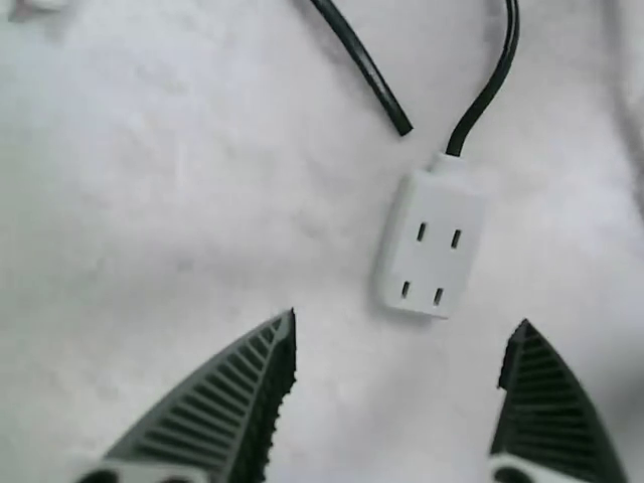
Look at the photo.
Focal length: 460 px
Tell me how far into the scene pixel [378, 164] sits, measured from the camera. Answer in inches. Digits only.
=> 6.0
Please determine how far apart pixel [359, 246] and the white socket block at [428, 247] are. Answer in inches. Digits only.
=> 1.0
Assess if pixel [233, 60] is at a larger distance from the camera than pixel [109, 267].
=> no
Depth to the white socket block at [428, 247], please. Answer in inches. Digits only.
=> 6.4
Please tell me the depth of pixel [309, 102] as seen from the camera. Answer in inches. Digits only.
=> 5.7
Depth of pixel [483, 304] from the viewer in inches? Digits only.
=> 6.8
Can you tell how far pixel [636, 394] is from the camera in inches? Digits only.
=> 7.4
